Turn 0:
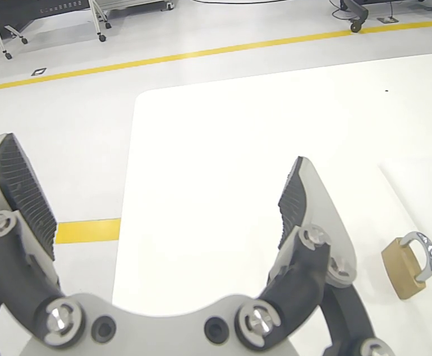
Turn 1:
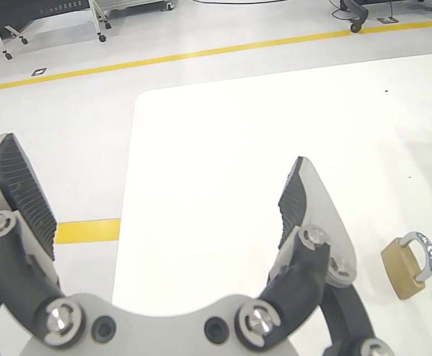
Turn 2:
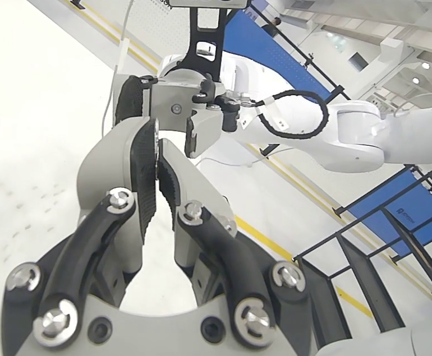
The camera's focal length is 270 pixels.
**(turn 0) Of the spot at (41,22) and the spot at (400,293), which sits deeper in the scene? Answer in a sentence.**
Of the spot at (41,22) and the spot at (400,293), the one sitting further away is the spot at (41,22).

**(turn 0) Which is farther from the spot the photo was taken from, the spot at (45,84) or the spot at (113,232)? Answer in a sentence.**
Of the spot at (45,84) and the spot at (113,232), the one with the larger depth is the spot at (45,84).

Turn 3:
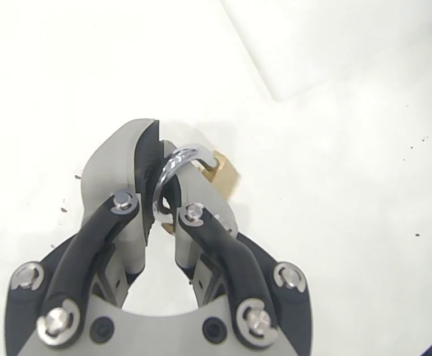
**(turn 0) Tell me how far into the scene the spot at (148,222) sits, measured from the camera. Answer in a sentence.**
The spot at (148,222) has a depth from the camera of 32.3 centimeters.

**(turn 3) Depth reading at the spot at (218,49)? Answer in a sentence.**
The distance between the lens and the spot at (218,49) is 16.4 centimeters.

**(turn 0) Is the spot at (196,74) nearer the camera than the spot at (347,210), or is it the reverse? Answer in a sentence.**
Checking the spot at (196,74) against the spot at (347,210), the one with less depth is the spot at (347,210).

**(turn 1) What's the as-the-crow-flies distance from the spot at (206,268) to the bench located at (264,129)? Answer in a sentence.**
The spot at (206,268) and the bench located at (264,129) are 22.2 centimeters apart.

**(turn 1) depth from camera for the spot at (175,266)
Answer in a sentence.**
Looking through the camera, the spot at (175,266) is about 29.4 centimeters away.

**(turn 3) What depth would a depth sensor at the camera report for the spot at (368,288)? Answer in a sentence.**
Looking through the camera, the spot at (368,288) is about 21.1 centimeters away.

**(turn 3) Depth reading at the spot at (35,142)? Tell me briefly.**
The spot at (35,142) sits 15.3 centimeters from the camera.

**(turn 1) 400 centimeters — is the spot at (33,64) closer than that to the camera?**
Yes

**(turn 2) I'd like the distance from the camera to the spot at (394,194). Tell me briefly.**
The camera depth at the spot at (394,194) is 434.0 centimeters.

